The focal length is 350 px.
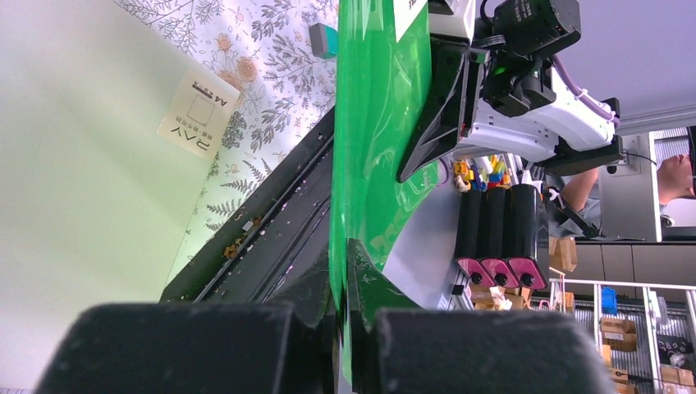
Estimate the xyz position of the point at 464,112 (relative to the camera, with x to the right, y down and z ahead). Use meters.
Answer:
(0.111, -0.085, 0.338)

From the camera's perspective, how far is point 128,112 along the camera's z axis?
12.15 inches

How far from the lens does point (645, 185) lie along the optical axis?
0.909m

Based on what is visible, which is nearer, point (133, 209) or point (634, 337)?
point (133, 209)

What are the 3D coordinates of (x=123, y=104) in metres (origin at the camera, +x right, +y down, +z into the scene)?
(-0.198, -0.084, 0.307)

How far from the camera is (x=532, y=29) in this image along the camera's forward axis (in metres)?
0.325

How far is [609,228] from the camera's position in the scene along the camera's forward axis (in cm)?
104.0

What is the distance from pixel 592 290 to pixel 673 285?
0.695 meters

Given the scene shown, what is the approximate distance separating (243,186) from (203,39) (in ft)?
0.551

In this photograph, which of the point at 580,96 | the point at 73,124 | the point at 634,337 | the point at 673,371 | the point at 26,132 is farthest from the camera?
the point at 634,337

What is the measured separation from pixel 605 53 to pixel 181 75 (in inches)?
29.06

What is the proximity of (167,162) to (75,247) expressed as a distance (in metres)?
0.101

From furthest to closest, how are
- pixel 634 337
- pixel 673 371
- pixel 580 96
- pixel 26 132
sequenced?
pixel 634 337
pixel 673 371
pixel 580 96
pixel 26 132

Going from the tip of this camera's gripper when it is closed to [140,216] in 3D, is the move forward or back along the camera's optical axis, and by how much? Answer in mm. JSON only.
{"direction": "forward", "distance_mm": 158}

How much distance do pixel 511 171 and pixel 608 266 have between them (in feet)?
11.811

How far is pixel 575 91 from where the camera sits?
0.459 m

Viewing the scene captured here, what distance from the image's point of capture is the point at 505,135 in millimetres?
550

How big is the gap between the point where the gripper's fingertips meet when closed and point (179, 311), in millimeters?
117

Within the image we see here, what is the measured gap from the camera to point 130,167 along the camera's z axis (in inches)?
12.04

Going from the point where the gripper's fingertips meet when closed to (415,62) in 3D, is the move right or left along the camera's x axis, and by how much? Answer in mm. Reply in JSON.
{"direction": "right", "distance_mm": 52}

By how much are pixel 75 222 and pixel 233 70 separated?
236 millimetres

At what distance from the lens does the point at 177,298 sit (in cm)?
35.9

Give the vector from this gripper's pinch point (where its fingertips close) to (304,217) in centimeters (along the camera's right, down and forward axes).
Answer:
(-6.0, 0.4, 33.7)

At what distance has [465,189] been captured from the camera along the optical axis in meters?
0.943

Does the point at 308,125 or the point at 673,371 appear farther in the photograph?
the point at 673,371

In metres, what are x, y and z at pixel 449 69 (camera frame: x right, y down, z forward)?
(0.084, -0.111, 0.297)

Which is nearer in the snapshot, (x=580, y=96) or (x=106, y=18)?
(x=106, y=18)
